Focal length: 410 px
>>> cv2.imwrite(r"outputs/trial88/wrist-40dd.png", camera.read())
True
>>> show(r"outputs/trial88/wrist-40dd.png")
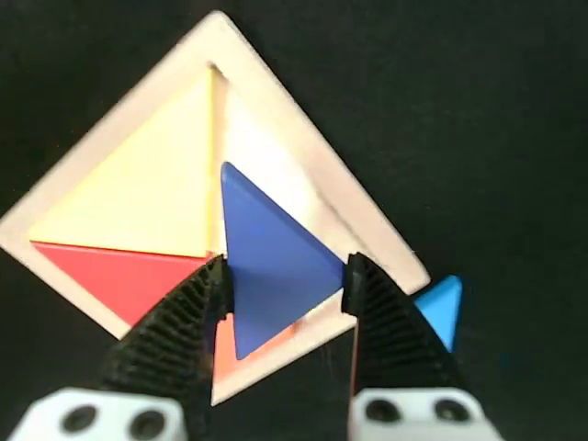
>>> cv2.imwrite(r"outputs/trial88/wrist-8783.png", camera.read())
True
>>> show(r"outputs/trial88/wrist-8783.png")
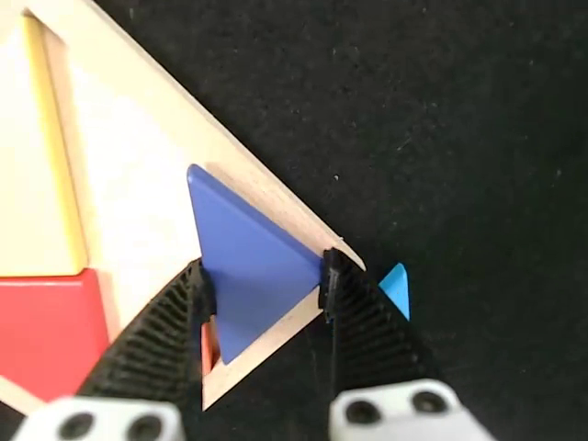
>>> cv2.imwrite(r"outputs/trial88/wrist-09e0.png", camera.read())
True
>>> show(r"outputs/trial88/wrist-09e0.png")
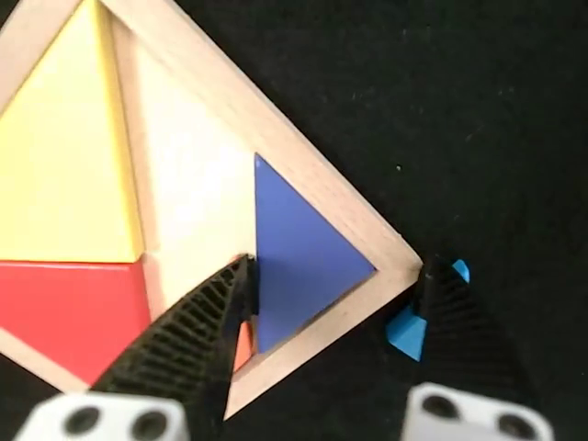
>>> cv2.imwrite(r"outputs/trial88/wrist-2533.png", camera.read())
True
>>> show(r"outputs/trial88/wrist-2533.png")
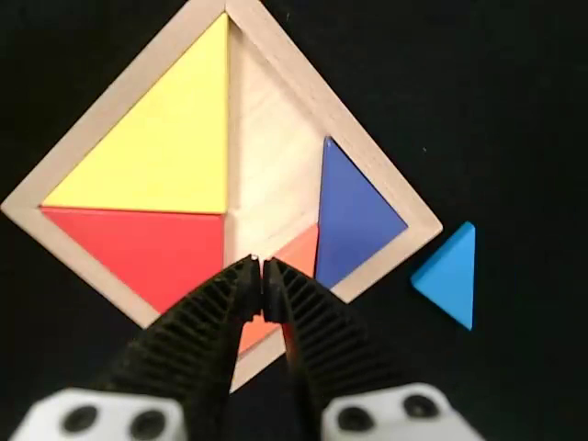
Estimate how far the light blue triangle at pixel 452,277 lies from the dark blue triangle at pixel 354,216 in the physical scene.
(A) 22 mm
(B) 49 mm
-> B
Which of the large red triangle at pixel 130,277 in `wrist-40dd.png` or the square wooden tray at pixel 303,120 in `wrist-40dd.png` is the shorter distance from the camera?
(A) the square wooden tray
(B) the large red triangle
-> A
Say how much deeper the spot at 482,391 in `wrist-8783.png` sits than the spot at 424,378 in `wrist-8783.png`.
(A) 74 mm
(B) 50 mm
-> A
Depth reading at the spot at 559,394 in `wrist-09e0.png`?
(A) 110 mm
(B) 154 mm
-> B
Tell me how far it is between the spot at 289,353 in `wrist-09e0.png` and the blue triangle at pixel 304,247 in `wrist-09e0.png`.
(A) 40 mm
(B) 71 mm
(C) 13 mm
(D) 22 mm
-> A
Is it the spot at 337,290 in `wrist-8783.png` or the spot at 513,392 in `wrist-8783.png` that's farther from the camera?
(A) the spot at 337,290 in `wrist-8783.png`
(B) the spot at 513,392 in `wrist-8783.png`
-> B
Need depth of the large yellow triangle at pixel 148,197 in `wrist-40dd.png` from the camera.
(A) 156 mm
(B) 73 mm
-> A
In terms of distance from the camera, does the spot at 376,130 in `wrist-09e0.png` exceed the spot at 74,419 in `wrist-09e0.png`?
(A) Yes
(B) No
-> A
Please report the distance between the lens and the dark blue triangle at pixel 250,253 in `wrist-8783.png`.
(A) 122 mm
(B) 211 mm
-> A
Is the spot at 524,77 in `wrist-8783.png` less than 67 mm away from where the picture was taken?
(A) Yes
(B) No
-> B
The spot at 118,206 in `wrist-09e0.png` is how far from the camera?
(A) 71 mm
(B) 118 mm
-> B
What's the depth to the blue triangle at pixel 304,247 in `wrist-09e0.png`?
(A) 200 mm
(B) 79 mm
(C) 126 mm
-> C
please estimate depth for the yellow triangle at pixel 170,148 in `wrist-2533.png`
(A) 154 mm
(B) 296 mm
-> A
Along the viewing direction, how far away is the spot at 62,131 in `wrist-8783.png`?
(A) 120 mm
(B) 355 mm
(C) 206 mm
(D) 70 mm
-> A
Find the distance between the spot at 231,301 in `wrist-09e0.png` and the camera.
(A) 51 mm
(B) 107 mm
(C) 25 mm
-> B
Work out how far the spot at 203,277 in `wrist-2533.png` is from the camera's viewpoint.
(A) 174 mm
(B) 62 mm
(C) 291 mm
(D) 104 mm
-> A
